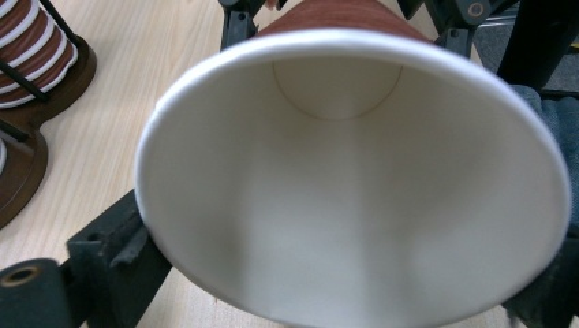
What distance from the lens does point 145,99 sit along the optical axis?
245 millimetres

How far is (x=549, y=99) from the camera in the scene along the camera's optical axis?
0.291 meters

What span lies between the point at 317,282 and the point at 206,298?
0.358ft

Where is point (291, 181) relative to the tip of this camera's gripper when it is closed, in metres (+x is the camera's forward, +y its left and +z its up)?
(-0.016, 0.010, 0.001)

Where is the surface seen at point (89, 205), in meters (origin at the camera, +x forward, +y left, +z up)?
(0.202, 0.137, -0.029)

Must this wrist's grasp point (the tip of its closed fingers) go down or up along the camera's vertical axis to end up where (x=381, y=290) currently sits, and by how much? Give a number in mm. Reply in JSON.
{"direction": "down", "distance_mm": 26}

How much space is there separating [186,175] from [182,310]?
0.130 metres

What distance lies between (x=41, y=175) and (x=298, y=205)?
22.2cm

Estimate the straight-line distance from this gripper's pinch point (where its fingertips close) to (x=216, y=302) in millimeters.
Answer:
101

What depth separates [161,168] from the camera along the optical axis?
0.191ft

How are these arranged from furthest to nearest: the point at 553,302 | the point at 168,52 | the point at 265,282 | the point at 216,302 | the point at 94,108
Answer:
the point at 168,52 → the point at 94,108 → the point at 216,302 → the point at 265,282 → the point at 553,302

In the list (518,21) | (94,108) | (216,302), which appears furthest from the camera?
(518,21)

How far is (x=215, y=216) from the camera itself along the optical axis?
0.077 metres

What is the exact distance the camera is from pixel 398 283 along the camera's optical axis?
0.076 m

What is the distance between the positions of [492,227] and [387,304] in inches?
1.24

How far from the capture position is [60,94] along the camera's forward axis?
0.790 ft

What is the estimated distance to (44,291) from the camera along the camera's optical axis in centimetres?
4.6

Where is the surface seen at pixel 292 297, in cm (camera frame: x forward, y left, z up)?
(7.9, -0.1, -3.6)

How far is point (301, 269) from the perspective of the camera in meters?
0.083

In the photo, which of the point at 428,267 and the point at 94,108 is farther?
the point at 94,108

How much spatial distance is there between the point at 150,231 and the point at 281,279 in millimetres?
37

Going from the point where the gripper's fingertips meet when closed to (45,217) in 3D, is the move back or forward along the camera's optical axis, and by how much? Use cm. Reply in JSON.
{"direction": "forward", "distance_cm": 8.9}

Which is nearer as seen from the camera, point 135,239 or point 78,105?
point 135,239

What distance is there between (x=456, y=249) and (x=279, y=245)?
0.148 feet

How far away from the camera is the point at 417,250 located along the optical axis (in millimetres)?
76

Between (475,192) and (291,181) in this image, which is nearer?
(475,192)

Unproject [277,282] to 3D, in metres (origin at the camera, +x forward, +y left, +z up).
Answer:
(0.080, 0.003, -0.032)
